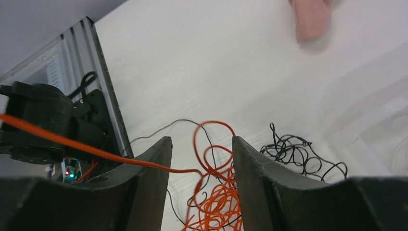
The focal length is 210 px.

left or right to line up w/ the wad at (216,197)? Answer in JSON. {"estimate": "right"}
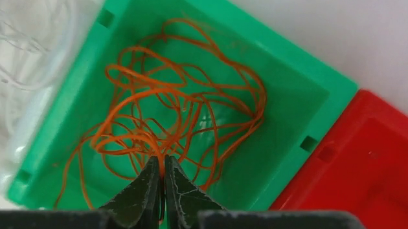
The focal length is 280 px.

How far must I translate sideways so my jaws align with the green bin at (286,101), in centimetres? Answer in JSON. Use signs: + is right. {"right_cm": 7.2}
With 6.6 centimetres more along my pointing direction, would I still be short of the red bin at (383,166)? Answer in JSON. {"estimate": false}
